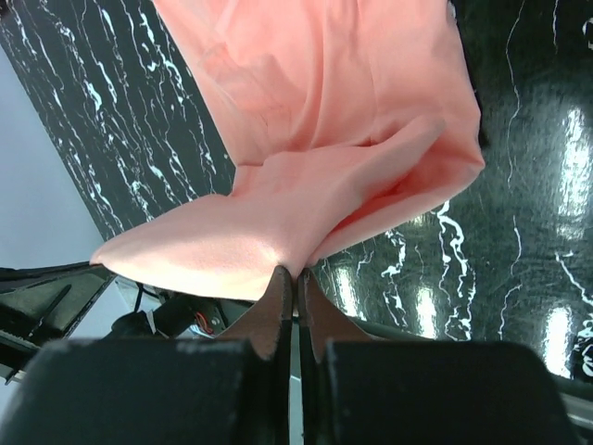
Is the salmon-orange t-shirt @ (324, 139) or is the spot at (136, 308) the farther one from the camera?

the spot at (136, 308)

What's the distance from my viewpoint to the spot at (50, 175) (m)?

about 0.718 m

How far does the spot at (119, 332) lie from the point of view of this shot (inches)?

about 21.9 in

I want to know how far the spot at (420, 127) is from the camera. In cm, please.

about 23.6 cm

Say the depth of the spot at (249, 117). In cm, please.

about 34.6 cm

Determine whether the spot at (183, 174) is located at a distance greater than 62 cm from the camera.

no

